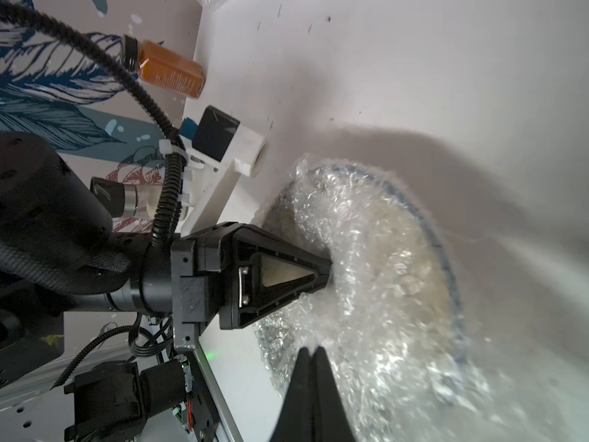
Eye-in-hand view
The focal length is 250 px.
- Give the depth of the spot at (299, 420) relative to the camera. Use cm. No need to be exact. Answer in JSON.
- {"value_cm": 6}
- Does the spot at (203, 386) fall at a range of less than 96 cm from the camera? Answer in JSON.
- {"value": true}
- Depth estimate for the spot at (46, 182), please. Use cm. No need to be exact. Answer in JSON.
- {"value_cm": 14}
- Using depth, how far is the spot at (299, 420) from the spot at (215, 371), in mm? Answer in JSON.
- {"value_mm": 375}
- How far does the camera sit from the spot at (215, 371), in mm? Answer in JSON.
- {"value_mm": 379}
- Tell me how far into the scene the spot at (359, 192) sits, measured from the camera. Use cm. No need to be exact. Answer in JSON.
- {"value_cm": 15}
